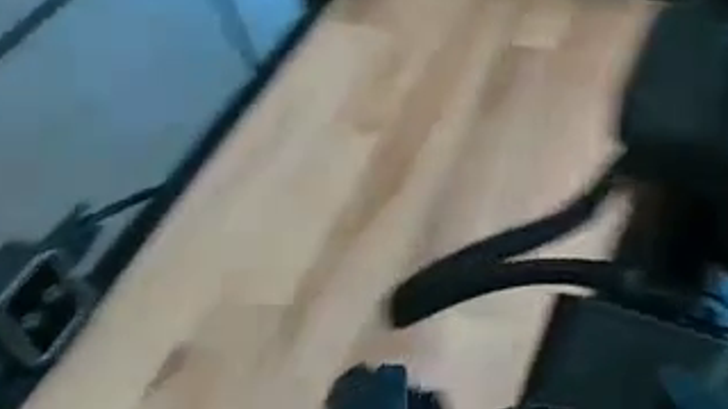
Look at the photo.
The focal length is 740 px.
> Between pixel (167, 401) and pixel (417, 185), how much farther out is the latter? A rough figure will do.
Relative to pixel (167, 401), pixel (417, 185) is further back by 8 cm.
> Between pixel (681, 85) and pixel (226, 142), how much farther out is the latter? A rough figure will do.
Relative to pixel (681, 85), pixel (226, 142) is further back by 30 cm.
> Between pixel (681, 107) and pixel (633, 28), how much farther out is the latter? A rough figure will do.
Relative to pixel (681, 107), pixel (633, 28) is further back by 34 cm.
